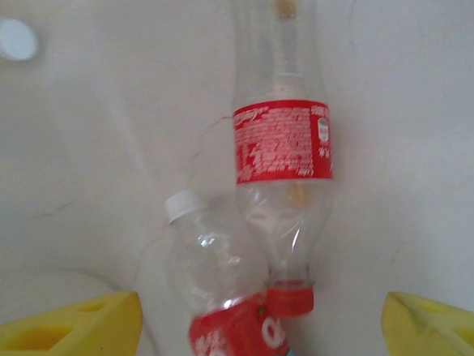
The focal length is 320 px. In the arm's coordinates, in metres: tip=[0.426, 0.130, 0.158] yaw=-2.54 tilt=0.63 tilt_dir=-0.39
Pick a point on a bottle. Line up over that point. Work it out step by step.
Bottle: at (281, 113)
Where the gripper would land: (334, 252)
Gap right in the picture ≈ -0.021 m
Gap up in the picture ≈ 0.085 m
Picture right, in the arm's axes = (cos(yaw), sin(yaw)) = (cos(-2.54), sin(-2.54)) = (-0.824, -0.566)
Picture up, in the arm's axes = (-sin(yaw), cos(yaw)) = (0.566, -0.824)
Move = gap right · picture right + gap up · picture up = -0.021 · (-0.824, -0.566) + 0.085 · (0.566, -0.824) = (0.065, -0.058) m
Target = tip + move = (0.426, 0.130) + (0.065, -0.058) = (0.491, 0.072) m
Distance to move = √(0.065² + (-0.058)²) = 0.087 m
Lined up to begin with (within 0.02 m)? 0.087 ≥ 0.02, so no
